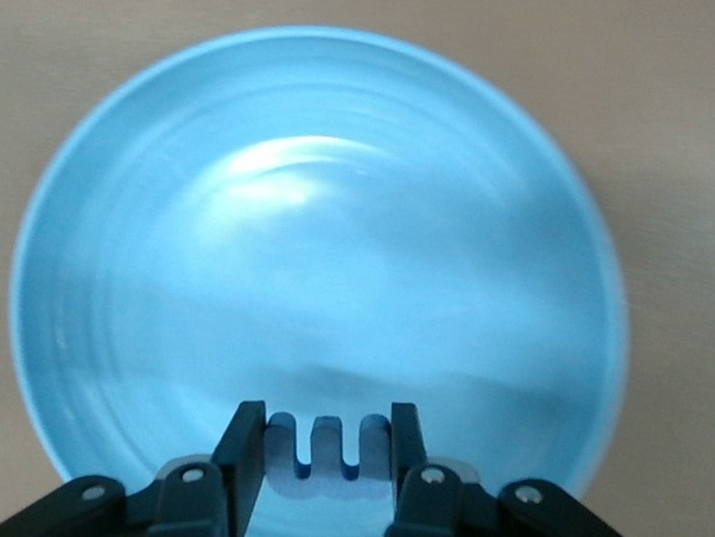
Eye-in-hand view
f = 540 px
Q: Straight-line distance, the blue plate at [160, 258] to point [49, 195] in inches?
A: 1.6 inches
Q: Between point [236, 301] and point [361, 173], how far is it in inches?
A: 2.5 inches
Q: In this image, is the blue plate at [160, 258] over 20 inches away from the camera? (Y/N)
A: N
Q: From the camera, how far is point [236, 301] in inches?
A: 7.7 inches
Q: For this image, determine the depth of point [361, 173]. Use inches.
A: 7.1 inches
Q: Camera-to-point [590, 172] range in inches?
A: 7.1 inches
